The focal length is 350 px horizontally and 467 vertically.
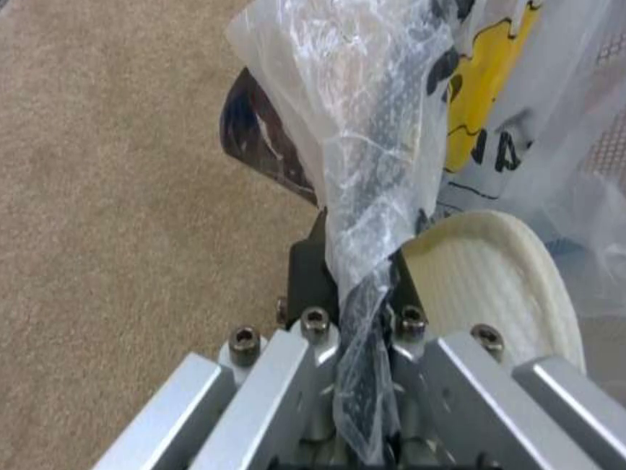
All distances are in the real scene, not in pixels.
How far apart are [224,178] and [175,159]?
54 mm

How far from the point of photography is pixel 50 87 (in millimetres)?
367

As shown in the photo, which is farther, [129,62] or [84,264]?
[129,62]

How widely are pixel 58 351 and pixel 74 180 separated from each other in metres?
0.127

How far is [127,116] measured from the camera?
0.378m

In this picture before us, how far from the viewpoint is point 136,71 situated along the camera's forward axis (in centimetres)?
39.3

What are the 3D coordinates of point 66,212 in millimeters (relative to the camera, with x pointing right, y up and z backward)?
(-242, 17, -339)

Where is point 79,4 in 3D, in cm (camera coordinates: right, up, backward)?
(-27.0, 20.0, -39.9)

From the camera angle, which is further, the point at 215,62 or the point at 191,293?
the point at 215,62

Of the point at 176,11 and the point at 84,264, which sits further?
the point at 176,11

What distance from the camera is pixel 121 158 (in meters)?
0.365

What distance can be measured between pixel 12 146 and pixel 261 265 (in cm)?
26.4

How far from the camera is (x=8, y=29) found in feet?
1.222

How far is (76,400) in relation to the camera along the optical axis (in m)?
0.302

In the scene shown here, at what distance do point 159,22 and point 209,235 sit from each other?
0.213m

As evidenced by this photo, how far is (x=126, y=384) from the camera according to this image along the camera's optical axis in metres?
0.313

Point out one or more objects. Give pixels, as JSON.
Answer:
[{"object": "crinkly white bag", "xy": [394, 83]}]

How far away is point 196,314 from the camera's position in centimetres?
34.2
